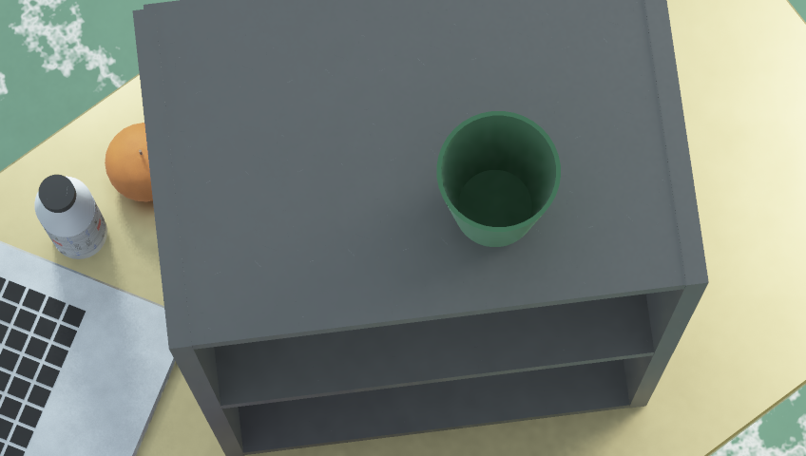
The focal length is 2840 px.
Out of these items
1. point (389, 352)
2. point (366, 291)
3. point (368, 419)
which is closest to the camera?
point (366, 291)

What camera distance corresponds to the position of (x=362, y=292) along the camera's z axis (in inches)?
75.58

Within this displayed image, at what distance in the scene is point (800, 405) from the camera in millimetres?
3408

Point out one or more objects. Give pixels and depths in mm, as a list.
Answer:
- cup (498, 176): 1932 mm

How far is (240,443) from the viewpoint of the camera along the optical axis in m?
2.42

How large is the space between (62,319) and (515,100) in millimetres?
670

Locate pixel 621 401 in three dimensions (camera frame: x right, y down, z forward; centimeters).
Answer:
(18.9, 15.0, 245.4)

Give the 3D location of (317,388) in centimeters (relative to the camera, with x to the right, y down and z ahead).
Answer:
(-6.5, 12.3, 218.2)

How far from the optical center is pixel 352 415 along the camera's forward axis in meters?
2.45

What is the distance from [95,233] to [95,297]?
65 mm

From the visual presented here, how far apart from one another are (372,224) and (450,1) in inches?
6.56

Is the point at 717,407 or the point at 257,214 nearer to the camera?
the point at 257,214

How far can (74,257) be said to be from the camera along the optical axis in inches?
98.25

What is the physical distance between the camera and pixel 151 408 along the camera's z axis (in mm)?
2459

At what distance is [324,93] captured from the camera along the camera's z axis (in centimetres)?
194.9

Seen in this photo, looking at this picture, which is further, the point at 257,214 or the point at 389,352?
the point at 389,352

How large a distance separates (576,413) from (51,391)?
456 millimetres

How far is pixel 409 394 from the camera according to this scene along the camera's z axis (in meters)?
2.46
